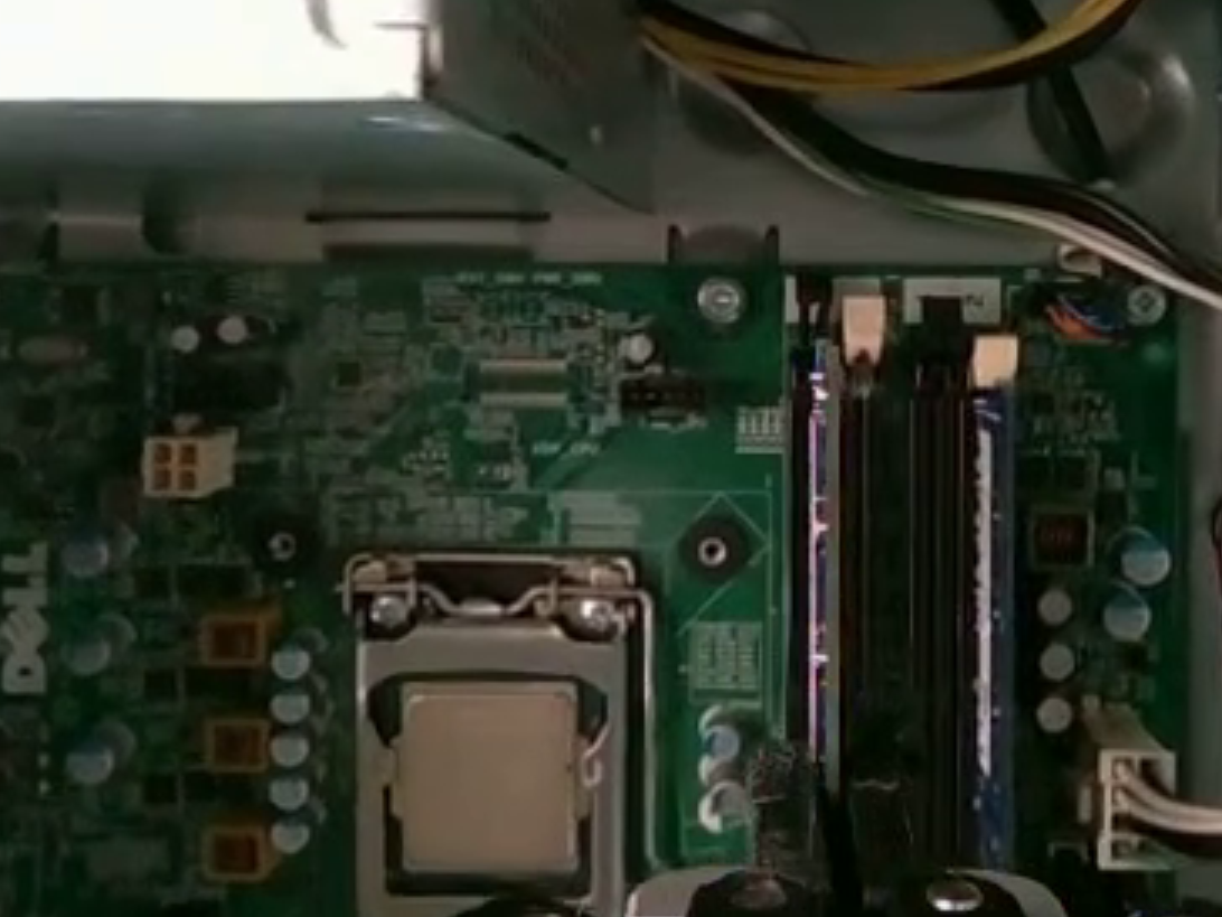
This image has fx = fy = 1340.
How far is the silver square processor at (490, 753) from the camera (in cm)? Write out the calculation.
Physical size ≈ 3.3 cm
Edge pixels: (490, 683), (490, 875)
Apparent size = 875 - 683 = 192 px
Distance = focal length × physical size / apparent size = 1340 × 3.3 / 192 = 23.0 cm
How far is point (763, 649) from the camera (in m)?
0.230
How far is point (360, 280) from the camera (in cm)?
23.2
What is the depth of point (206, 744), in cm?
22.5
